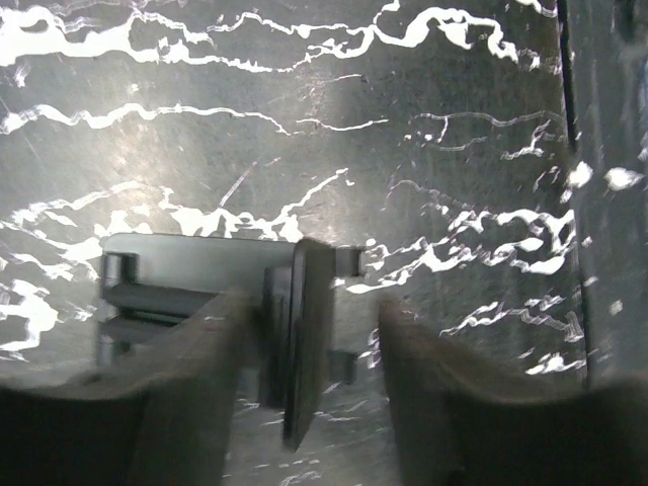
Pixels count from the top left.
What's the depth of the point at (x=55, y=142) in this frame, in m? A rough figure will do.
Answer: 0.21 metres or so.
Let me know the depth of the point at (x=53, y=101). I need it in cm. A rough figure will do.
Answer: 21 centimetres, roughly.
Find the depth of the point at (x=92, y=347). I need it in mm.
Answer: The camera is 208 millimetres from the point at (x=92, y=347).
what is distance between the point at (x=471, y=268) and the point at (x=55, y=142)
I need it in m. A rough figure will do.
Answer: 0.24 metres or so.
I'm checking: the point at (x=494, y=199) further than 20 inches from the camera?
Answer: No
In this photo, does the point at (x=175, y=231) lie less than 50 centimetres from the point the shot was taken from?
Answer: Yes
